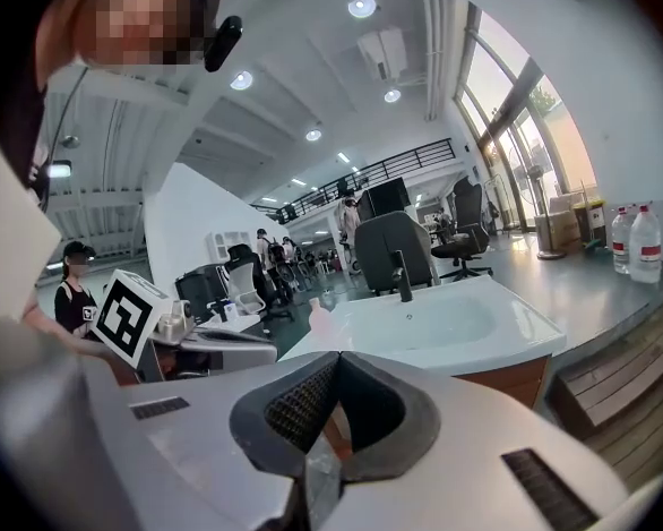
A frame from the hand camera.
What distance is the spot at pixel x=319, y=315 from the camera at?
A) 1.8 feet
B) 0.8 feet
A)
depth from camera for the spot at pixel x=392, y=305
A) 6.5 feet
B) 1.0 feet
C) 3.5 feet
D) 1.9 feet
D)
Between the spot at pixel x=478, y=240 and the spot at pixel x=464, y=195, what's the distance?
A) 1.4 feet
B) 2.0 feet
B)
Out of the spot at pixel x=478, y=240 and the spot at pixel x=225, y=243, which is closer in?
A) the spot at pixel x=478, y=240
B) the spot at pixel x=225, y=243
A)
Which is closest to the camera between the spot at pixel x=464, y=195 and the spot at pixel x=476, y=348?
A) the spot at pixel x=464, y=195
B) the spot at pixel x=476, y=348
B)
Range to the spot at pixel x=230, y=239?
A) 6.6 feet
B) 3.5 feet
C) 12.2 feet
C)
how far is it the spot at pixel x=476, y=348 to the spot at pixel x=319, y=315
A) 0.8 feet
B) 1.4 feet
B)
